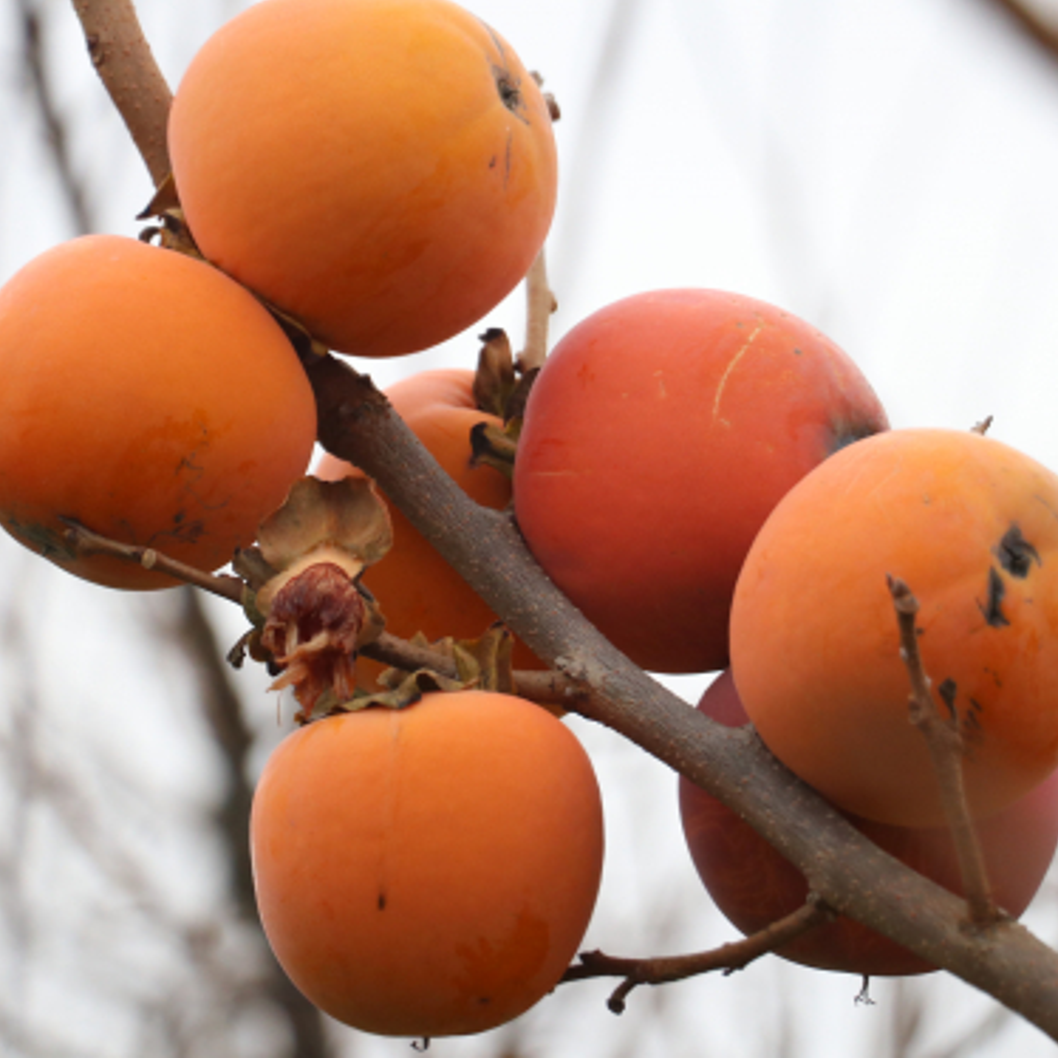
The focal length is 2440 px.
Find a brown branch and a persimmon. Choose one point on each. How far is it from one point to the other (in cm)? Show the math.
Brown branch: pixel (943, 759), depth ≈ 38.4 cm
Persimmon: pixel (968, 620), depth ≈ 41.3 cm
Difference in the image plane ≈ 2.1 cm
Depth difference = 41.3 − 38.4 = 2.9 cm
Total distance = √(difference in the image plane² + depth difference²) = √(2.1² + 2.9²) = 3.6 cm
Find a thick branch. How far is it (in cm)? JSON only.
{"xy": [632, 694], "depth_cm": 44.6}
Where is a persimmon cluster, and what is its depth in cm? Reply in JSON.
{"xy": [598, 485], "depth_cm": 47.5}
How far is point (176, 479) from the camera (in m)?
0.44
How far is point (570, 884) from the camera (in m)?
0.43
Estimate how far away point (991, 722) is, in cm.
41.4
